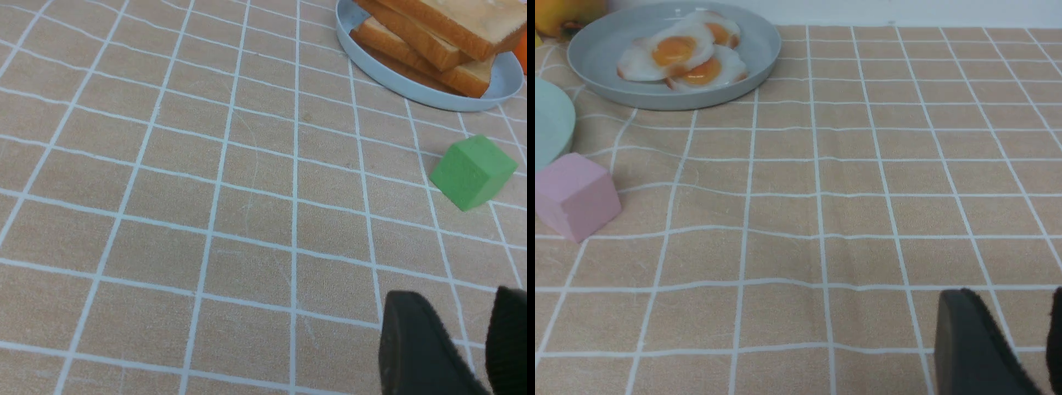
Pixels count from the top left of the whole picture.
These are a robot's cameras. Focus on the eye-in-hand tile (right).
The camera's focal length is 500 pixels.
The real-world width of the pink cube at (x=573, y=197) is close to 5.6 centimetres.
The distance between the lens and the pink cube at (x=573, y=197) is 30.2 centimetres.
